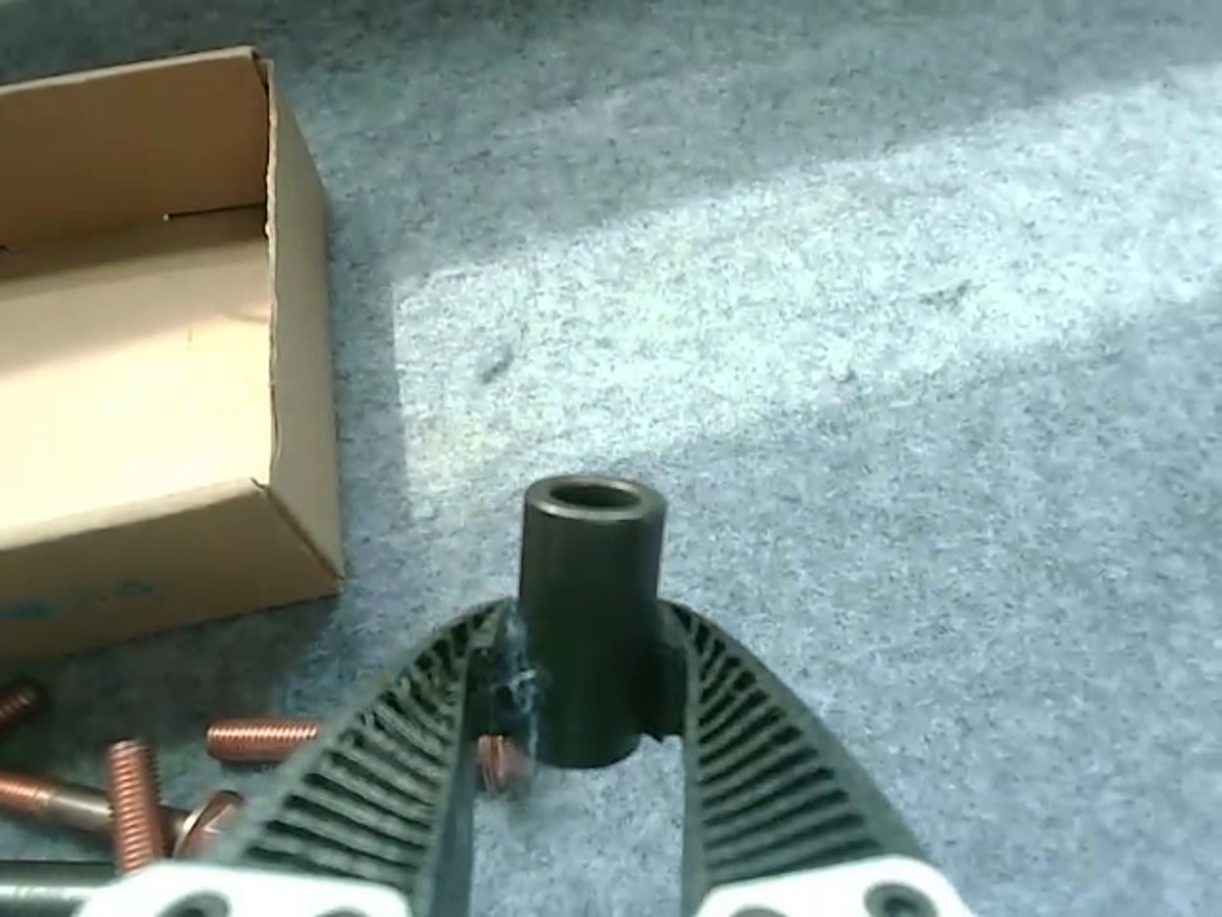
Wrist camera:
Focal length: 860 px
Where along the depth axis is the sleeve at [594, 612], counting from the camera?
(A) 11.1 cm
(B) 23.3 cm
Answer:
A
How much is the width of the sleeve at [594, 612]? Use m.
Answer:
0.018 m
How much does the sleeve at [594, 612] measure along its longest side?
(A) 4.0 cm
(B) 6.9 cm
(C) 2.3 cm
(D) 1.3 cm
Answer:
A
